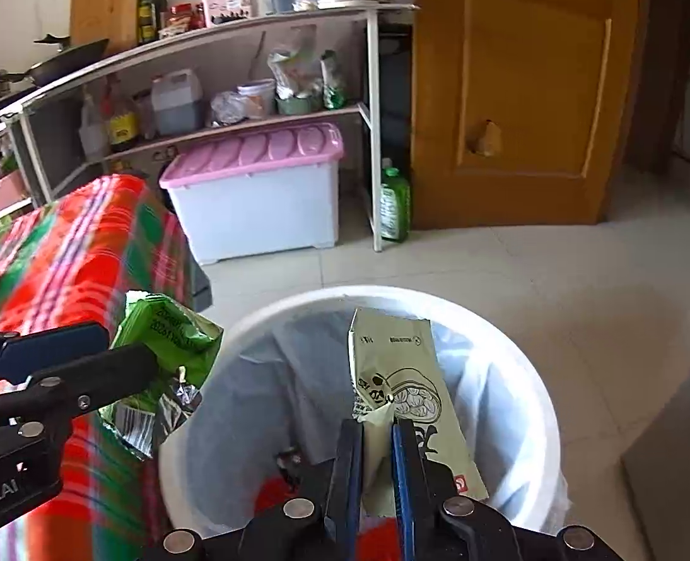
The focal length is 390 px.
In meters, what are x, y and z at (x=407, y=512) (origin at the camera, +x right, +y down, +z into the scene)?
(0.013, 0.049, 0.072)

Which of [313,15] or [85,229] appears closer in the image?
[85,229]

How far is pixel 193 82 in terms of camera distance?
3.540ft

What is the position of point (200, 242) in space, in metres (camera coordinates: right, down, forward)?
(-0.446, -0.128, 1.144)

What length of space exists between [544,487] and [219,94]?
4.325 feet

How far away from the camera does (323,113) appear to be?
116.6 cm

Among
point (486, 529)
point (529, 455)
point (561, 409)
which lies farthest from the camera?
point (561, 409)

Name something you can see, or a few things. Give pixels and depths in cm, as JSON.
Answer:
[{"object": "white trash bin", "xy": [526, 378], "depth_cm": 22.3}, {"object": "pale olive wrapper", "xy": [407, 390], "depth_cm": 13.7}]

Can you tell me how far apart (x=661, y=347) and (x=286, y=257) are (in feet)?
3.78

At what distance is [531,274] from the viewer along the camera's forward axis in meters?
1.07

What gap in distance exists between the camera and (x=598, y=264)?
3.644 ft

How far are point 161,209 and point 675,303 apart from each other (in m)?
1.43

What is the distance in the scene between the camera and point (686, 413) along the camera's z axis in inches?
15.25

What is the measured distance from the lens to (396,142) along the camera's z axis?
1.17 meters

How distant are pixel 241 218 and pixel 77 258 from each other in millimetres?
817

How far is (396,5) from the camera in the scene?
740mm

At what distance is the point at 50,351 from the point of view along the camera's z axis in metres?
0.12

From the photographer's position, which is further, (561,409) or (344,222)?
(344,222)
